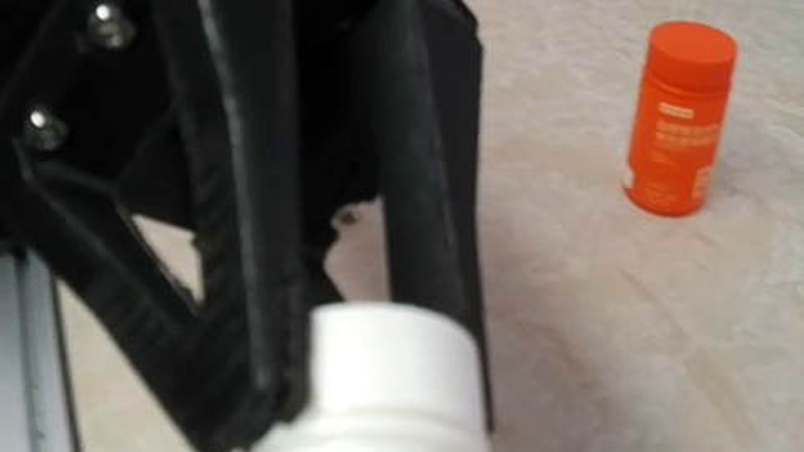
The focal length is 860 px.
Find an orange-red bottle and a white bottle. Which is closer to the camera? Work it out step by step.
Orange-red bottle: pixel (687, 79), depth ≈ 44.8 cm
White bottle: pixel (388, 447), depth ≈ 8.1 cm
Comparison: 8.1 < 44.8
Closer: white bottle
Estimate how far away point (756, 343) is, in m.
0.41
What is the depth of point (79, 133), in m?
0.13
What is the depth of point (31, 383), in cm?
40.3
